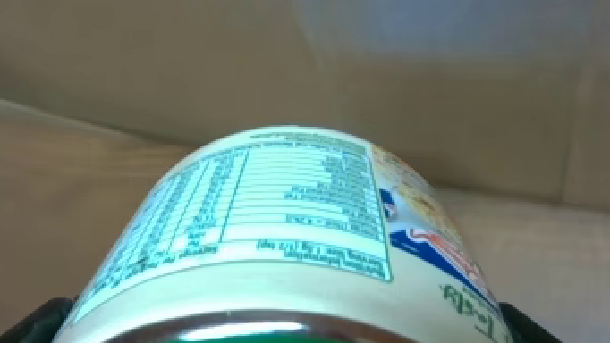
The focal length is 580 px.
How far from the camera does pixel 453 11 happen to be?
0.28m

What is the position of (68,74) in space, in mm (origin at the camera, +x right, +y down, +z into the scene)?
(-212, -88, 508)

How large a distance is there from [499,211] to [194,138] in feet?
0.85

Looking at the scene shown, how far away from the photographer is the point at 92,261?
18.24 inches

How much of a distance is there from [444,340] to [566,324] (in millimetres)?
313

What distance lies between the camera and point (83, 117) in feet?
1.89

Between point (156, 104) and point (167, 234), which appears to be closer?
point (167, 234)

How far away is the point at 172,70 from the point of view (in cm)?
42.6

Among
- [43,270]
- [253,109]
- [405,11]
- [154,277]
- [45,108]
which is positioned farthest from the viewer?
[45,108]

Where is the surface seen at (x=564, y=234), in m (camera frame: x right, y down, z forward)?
(0.162, 0.039, 0.373)

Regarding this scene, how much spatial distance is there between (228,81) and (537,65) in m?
0.21

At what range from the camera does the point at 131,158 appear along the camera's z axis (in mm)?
513

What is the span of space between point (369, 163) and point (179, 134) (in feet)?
1.41

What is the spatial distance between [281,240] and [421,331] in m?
0.02

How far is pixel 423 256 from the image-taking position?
0.08m

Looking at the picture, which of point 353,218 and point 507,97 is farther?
point 507,97

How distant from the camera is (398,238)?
3.30 inches

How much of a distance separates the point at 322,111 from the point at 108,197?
0.710ft

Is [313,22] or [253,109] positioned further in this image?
[253,109]

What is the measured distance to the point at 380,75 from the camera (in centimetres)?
34.0

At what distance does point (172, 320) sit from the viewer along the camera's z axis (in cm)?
6.8

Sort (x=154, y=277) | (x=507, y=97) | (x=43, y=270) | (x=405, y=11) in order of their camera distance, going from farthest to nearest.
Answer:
(x=43, y=270), (x=507, y=97), (x=405, y=11), (x=154, y=277)

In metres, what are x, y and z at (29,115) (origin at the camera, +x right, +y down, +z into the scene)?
(-0.302, -0.062, 0.621)
